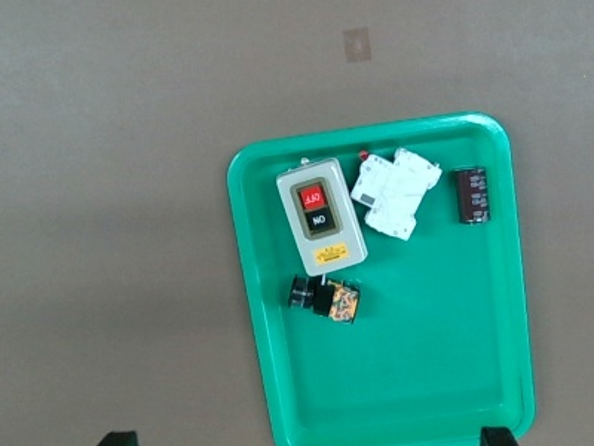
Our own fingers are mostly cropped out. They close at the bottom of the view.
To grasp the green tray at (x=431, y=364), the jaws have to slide right.
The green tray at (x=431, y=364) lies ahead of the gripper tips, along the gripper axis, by four hundred fifteen millimetres.
